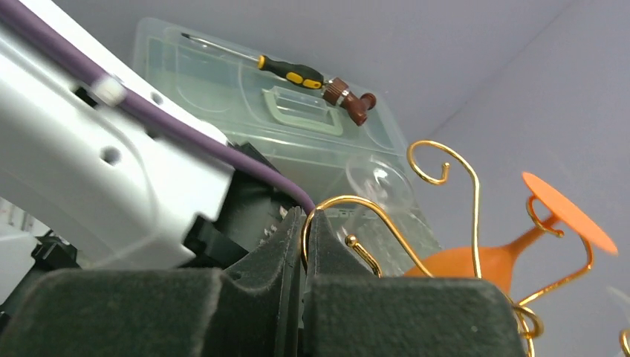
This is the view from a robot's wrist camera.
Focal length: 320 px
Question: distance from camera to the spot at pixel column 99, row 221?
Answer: 10.9 centimeters

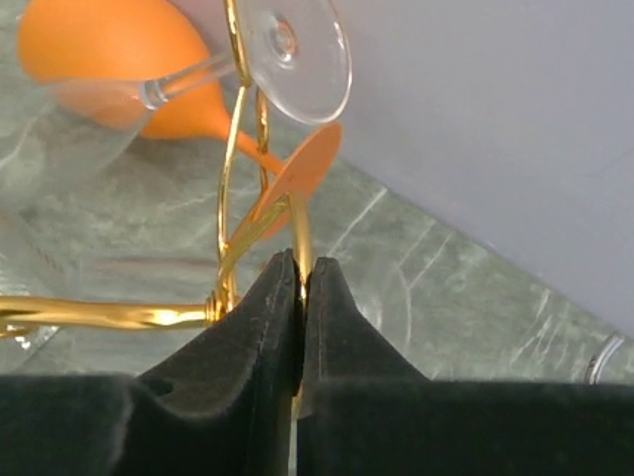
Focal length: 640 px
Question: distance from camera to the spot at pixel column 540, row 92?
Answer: 33.8 centimeters

